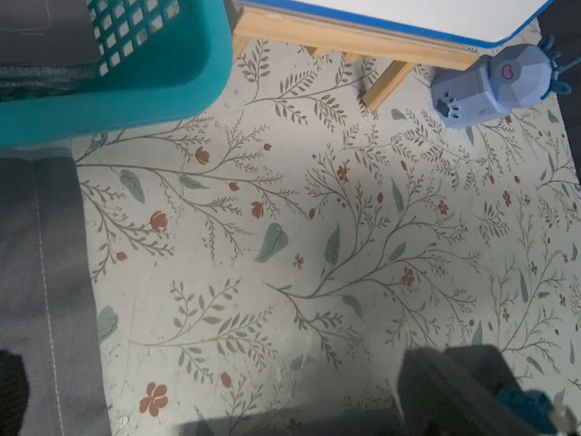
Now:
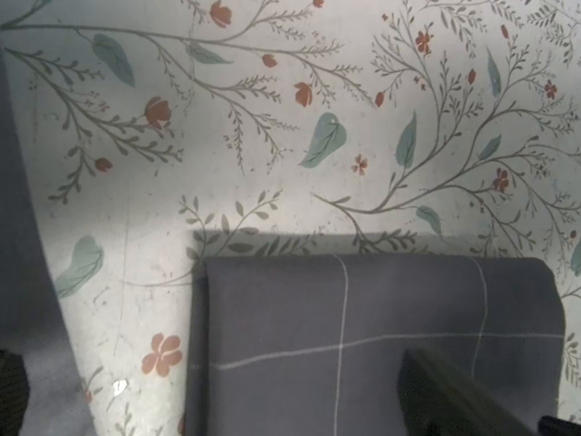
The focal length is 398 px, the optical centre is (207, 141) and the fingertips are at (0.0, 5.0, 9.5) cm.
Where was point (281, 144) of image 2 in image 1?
[241, 245]
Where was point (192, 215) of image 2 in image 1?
[178, 294]
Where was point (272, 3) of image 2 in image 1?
[236, 148]
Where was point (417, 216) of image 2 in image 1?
[343, 302]
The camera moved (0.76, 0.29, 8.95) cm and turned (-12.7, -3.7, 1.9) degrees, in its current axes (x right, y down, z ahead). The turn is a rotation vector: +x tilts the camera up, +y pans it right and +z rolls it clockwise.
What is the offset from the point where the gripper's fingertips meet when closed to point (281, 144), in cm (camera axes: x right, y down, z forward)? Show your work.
Same point in image 1: (241, 245)
Lens distortion: small
Corrected for the turn = (241, 245) rotated by (12.7, 3.7, -1.9) degrees = (268, 153)
Parallax in x = 268 − 281 = -13 px
Pixels from centre = 268 − 207 = 61 px
Depth = (focal length × move right − pixels from centre × move ahead) / parallax = (398 × 0.76 − 61 × 8.95) / (-13) = (302.48 − 545.95) / (-13) = -243.47 / (-13) = 18.7 cm
Right of the camera = (x − centre x) × depth / focal length = (281 − 207) × 18.7 / 398 = 3.5 cm
Down from the camera = (y − centre y) × depth / focal length = (144 − 141) × 18.7 / 398 = 0.1 cm
From the fingertips = (right, down, depth) − fingertips = (3.5, 0.1, 18.7) − (0.0, 5.0, 9.5) = (3.5, -4.9, 9.2) cm
Would closing now pinch that exact spot? no
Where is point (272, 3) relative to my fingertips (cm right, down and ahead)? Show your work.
Same point in image 1: (236, 148)
Lens distortion: small, but non-square pixels can throw off triangulation
Depth by eye ≈ 19.3 cm
Right of the camera ≈ 3.1 cm
Down from the camera ≈ -6.2 cm
From the fingertips = (right, down, depth) − fingertips = (3.1, -6.2, 19.3) − (0.0, 5.0, 9.5) = (3.1, -11.2, 9.8) cm
Would closing now pinch that exact spot? no
